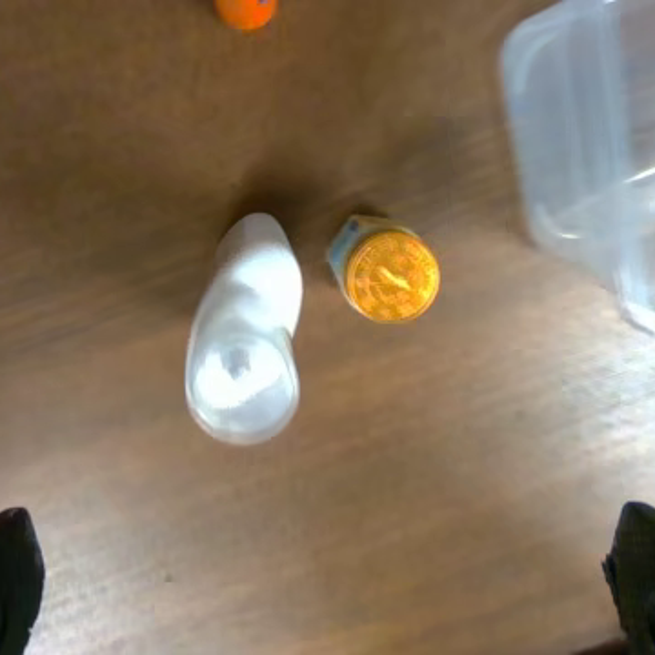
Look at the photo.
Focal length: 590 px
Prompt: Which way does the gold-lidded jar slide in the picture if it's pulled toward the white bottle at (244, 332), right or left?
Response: left

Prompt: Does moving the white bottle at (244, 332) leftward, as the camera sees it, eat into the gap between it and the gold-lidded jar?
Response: no

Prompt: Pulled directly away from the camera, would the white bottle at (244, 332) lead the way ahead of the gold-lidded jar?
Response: no

